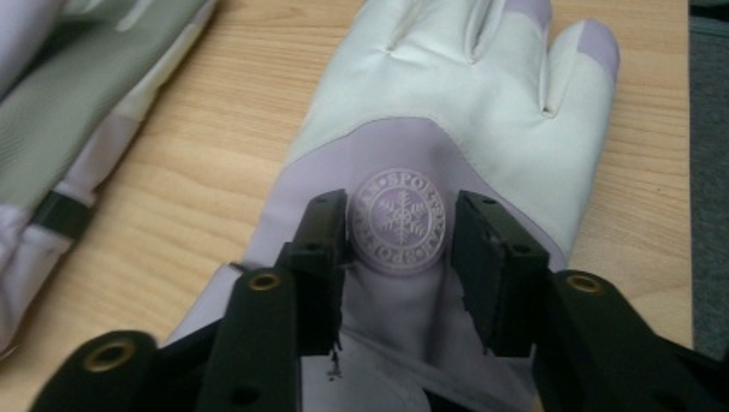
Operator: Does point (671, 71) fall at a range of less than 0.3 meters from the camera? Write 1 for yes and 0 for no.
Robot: 1
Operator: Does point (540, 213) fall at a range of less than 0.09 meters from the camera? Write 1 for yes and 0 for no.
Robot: 0
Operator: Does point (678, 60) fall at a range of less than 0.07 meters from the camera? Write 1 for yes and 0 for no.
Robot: 0
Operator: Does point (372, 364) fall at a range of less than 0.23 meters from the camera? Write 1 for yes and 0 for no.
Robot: 1
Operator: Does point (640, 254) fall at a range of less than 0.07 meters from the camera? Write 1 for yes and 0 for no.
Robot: 0
